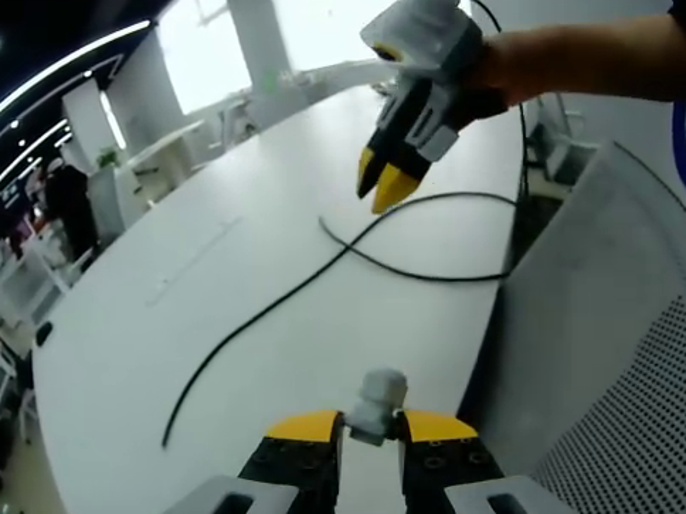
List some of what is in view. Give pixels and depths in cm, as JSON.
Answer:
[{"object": "gland", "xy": [377, 398], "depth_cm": 10.8}]

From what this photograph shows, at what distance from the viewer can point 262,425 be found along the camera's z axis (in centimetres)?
29.0

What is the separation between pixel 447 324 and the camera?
333 millimetres

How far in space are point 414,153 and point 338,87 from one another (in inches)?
103.48

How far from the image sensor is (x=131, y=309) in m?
0.527

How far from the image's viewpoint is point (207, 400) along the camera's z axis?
0.328 metres

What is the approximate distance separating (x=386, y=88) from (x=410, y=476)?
1.649 meters

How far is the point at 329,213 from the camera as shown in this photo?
591 millimetres

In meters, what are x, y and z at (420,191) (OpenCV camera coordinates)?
(0.151, -0.131, 0.575)

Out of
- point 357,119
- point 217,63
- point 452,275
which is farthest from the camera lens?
point 217,63

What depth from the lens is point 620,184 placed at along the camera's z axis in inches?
6.23

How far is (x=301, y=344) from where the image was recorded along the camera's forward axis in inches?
14.38

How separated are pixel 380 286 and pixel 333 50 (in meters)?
2.614

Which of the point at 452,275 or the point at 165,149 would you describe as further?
the point at 165,149

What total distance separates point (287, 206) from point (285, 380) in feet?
1.393

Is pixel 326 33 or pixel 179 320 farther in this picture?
pixel 326 33

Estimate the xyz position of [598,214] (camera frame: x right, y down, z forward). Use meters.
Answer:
(0.212, -0.040, 0.183)

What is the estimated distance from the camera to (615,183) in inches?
6.44
